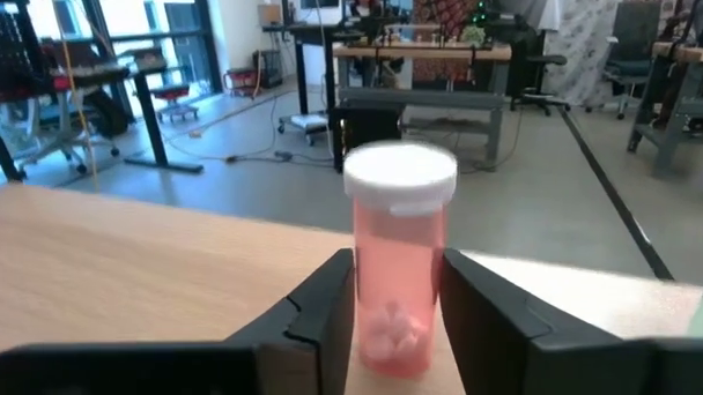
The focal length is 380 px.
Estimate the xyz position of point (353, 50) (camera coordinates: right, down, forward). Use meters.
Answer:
(0.015, -1.033, 2.619)

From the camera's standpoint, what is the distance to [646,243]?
185.7 cm

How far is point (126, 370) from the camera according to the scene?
0.036 m

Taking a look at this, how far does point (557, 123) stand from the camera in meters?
3.794

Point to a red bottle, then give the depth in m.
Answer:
(399, 268), 0.090 m

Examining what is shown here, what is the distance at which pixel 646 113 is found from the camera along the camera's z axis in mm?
2944

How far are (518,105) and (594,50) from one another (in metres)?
0.939

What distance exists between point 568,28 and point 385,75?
2.316 m

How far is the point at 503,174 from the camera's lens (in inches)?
103.77

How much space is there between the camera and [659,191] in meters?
2.370

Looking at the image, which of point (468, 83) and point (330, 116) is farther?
point (468, 83)

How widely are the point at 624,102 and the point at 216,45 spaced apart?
190.58 inches

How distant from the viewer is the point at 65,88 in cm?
189.4

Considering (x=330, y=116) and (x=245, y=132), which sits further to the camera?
(x=245, y=132)

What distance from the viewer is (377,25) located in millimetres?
2798

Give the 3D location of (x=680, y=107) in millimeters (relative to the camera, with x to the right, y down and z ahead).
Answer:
(2188, -597, 2380)

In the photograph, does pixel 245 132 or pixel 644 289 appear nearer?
pixel 644 289

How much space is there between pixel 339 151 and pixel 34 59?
1689 mm
